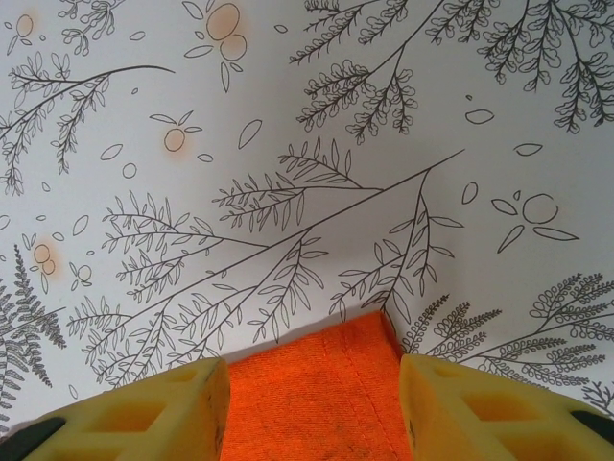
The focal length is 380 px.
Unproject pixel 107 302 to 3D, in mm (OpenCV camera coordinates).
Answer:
(-78, 28, 143)

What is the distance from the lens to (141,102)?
136 millimetres

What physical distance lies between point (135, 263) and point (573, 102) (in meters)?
0.146

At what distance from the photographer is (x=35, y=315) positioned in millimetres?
156

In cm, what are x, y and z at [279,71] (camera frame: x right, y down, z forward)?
(-1.0, -5.0, 11.9)

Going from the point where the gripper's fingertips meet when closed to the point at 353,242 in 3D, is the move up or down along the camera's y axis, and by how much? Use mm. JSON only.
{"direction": "up", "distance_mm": 32}

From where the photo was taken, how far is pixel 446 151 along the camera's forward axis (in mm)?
104

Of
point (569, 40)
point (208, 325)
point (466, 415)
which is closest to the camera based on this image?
point (466, 415)

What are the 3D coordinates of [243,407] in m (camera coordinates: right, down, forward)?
(-0.022, 0.059, 0.125)

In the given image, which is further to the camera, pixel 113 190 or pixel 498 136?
pixel 113 190

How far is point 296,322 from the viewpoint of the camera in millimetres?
119

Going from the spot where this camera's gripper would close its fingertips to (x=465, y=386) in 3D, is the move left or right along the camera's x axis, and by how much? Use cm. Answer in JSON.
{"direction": "right", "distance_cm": 2.9}

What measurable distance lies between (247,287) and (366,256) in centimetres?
4.1

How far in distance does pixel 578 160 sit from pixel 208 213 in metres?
0.109

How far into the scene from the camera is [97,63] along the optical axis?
0.464ft

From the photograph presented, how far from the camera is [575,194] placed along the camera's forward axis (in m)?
0.095

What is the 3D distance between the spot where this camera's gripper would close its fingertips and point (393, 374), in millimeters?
29

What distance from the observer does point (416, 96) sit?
0.348 ft

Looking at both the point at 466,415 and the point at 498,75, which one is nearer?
the point at 466,415

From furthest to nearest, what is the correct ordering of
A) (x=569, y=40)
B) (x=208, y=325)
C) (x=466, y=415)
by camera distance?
(x=208, y=325)
(x=569, y=40)
(x=466, y=415)

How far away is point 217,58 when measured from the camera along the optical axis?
0.126 m

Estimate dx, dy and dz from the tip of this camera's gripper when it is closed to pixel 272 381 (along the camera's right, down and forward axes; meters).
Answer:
(-0.013, 0.014, 0.028)

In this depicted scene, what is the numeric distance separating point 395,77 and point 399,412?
9.7 cm

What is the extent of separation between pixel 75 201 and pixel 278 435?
117 mm

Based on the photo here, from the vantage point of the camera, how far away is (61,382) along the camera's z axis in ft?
0.499

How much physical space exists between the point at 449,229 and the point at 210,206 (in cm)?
7.7

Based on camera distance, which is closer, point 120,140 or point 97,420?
point 97,420
